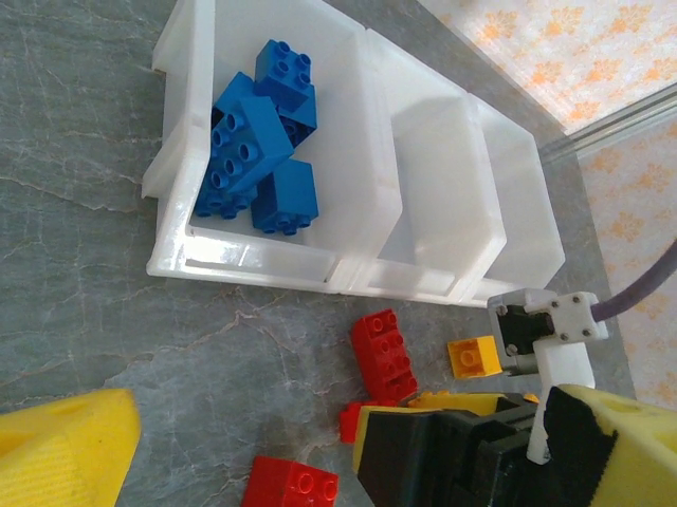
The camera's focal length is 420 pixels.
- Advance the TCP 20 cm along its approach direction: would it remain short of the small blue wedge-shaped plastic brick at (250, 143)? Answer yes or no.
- No.
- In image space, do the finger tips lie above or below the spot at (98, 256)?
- Below.
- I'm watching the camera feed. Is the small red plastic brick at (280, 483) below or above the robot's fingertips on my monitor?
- Below.
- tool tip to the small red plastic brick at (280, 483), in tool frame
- Left by 2.8 cm; down by 12.0 cm; forward by 6.6 cm.
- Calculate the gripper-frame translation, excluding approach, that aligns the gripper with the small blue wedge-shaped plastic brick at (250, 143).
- Left by 4.3 cm; up by 3.4 cm.
